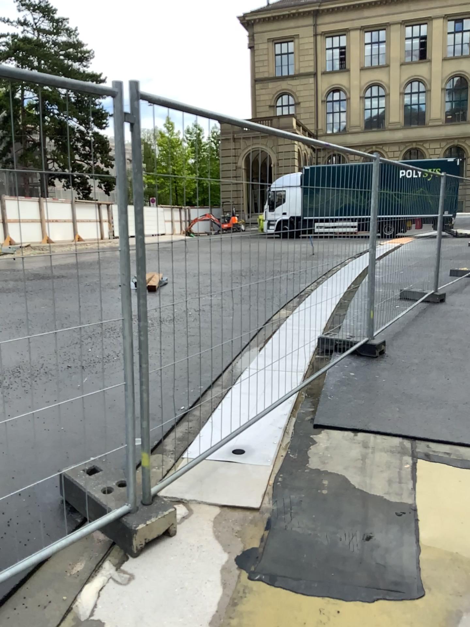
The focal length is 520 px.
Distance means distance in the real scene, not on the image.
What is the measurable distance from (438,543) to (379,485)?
1.66ft

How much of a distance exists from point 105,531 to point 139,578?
25 centimetres

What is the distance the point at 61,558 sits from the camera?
2.26 meters

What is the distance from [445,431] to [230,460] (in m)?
1.49

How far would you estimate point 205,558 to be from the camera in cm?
228

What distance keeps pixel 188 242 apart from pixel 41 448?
1.17 metres

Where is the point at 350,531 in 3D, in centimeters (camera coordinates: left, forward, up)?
(-53, 241, -102)

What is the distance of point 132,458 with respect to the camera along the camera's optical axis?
2.40 metres

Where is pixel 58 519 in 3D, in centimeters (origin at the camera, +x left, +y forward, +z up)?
(73, 213, -85)

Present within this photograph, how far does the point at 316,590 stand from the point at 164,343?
1.24 m

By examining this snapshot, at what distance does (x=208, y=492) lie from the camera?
2.77 meters

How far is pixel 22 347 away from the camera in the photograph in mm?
1895

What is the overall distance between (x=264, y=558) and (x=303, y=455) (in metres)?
1.02

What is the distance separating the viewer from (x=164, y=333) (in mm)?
2477

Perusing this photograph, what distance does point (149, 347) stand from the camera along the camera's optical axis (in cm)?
235

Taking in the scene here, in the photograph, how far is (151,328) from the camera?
7.75 feet

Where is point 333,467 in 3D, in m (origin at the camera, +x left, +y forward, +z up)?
(-0.57, 3.04, -0.92)

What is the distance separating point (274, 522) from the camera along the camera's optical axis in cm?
254
